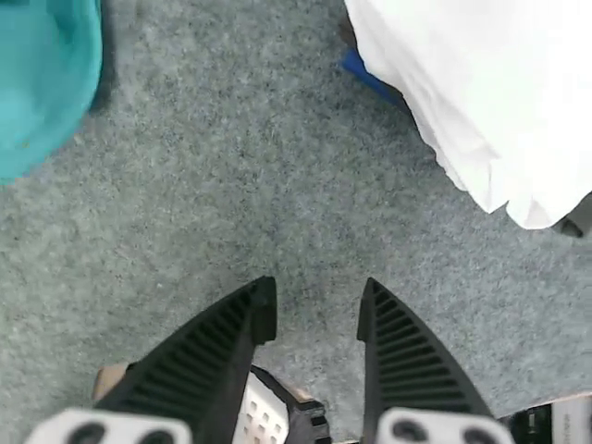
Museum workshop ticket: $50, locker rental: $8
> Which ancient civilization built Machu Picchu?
The Inca
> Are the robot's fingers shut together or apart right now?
The gripper is open, with a clear gap between its fingers.
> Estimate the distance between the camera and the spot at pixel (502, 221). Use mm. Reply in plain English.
Looks like 237mm.
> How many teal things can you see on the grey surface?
There is one teal thing, in the upper left corner.
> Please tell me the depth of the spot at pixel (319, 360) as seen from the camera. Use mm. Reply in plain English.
It's 253mm away.
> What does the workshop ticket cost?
$50
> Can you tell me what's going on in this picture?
A gripper is held over a speckled grey, felt-like surface that is mostly bare in the middle. Around the edges are a smooth, rounded item at the upper left, some white, creased material at the upper right with something blue peeking out from under it, and a few partly visible items along the bottom.
